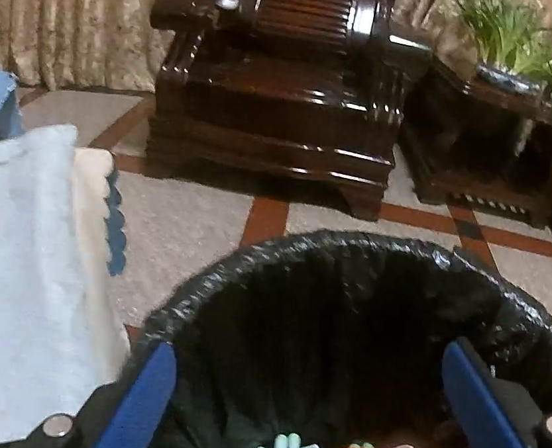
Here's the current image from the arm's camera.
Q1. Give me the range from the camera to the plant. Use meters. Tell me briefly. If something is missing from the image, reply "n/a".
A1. Close to 1.18m.

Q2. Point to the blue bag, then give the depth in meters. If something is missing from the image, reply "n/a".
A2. n/a

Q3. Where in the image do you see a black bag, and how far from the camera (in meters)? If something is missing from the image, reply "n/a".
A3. 360,251, 0.32m

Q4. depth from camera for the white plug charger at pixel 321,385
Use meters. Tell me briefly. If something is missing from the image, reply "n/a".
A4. n/a

